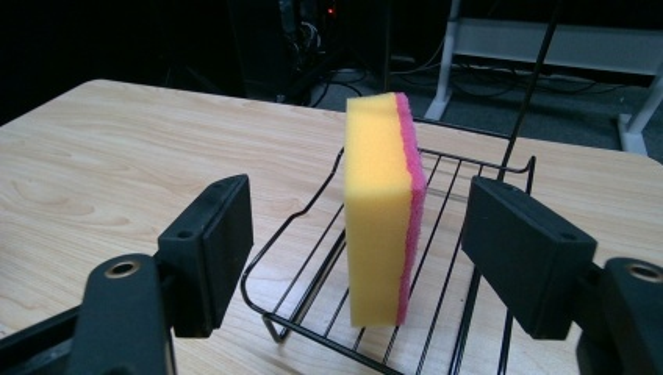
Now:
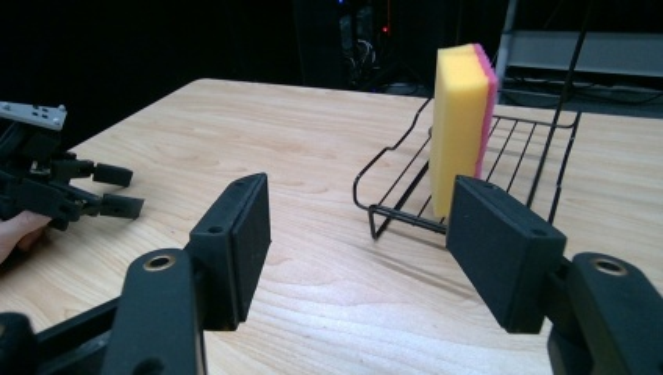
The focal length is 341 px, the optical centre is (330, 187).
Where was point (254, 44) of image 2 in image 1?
[183, 26]
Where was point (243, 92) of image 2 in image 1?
[143, 101]
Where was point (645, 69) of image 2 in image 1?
[580, 62]
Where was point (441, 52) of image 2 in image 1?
[353, 104]
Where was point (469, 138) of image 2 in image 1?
[389, 254]
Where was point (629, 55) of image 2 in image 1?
[566, 47]
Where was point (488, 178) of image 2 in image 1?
[428, 237]
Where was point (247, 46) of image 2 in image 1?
[175, 28]
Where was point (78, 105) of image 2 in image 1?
out of view
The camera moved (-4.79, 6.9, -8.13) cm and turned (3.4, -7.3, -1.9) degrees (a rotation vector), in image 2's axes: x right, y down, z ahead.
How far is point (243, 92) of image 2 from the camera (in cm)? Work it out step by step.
Same point in image 1: (143, 101)
Lens distortion: small
With the camera's turn undone = (143, 101) rotated by (-3.4, 7.3, 1.9) degrees = (200, 122)
Shift in x = 200 - 243 = -43 px
Pixels from centre = 200 - 330 = -130 px
Depth = (focal length * move right - pixels from centre * move ahead) / shift = (341 * (-4.79) - (-130) * (-8.13)) / (-43) = (-1633.39 - 1056.9) / (-43) = -2690.29 / (-43) = 62.6 cm
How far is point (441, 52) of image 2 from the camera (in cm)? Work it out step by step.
Same point in image 1: (353, 104)
Lens distortion: small
With the camera's turn undone = (353, 104) rotated by (-3.4, 7.3, 1.9) degrees = (399, 125)
Shift in y = 125 - 52 = 73 px
Pixels from centre = 125 - 187 = -62 px
Depth = (focal length * move down - pixels from centre * move ahead) / shift = (341 * 6.9 - (-62) * (-8.13)) / 73 = (2352.9 - 504.06) / 73 = 1848.84 / 73 = 25.3 cm
